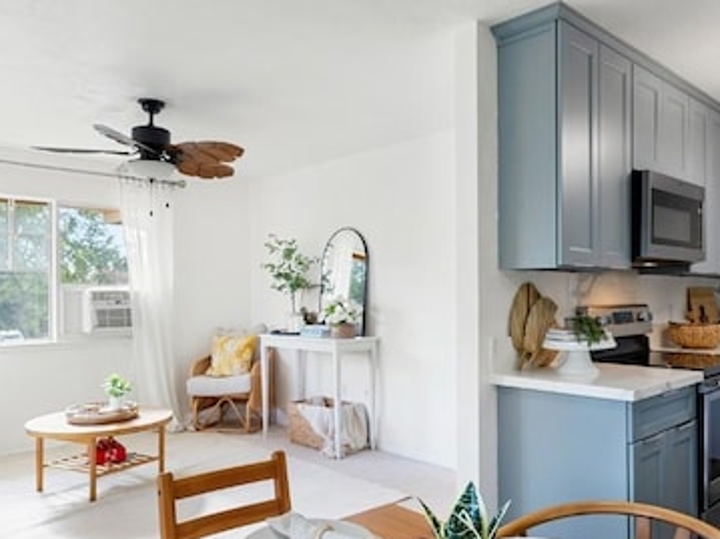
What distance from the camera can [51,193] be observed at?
5398 mm

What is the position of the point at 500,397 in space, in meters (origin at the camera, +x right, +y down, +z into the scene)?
(0.65, 0.59, 2.67)

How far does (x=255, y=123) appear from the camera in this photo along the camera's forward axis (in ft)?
14.4

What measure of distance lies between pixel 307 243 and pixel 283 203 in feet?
1.98

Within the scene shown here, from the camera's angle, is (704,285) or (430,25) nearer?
(430,25)

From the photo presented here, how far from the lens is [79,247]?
5571 millimetres

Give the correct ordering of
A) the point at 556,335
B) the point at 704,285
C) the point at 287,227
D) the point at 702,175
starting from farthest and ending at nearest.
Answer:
the point at 287,227 > the point at 704,285 > the point at 702,175 > the point at 556,335

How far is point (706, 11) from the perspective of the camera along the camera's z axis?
2.52m

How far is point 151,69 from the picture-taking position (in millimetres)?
3372

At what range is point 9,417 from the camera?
504 cm

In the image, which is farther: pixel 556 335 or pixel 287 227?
pixel 287 227

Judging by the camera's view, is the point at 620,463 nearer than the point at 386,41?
Yes

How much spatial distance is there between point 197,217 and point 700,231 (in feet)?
15.0

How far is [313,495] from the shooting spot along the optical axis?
3775mm

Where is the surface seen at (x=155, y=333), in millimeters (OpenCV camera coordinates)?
(-1868, 609, 5699)

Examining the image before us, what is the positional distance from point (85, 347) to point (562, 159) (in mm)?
4548

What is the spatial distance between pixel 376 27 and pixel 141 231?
3.65 m

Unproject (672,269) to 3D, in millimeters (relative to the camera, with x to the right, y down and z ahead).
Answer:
(1915, 1, 3528)

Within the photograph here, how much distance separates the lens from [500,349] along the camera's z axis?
2.71m

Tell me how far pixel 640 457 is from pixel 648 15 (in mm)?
1883

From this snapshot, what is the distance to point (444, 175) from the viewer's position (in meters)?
4.52

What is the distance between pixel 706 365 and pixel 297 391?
3.89 metres

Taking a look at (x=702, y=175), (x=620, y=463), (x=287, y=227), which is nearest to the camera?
(x=620, y=463)
